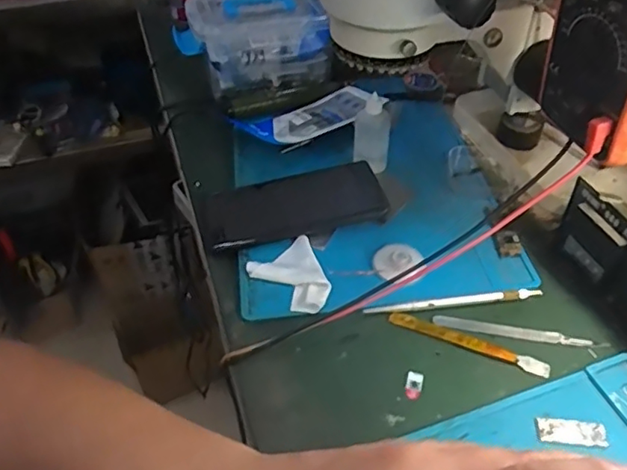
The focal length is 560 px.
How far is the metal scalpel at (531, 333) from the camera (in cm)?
43.7
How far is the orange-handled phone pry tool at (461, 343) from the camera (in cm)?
42.8
